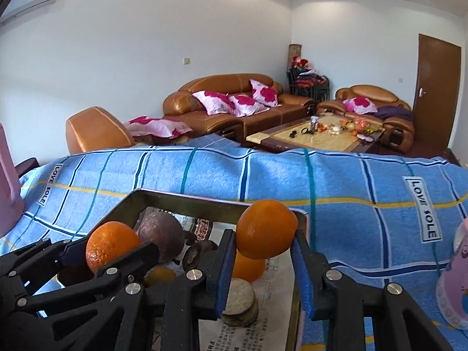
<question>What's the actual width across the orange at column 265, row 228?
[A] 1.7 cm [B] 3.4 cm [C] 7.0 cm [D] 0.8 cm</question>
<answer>B</answer>
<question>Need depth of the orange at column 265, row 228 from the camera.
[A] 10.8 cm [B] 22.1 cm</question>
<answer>A</answer>
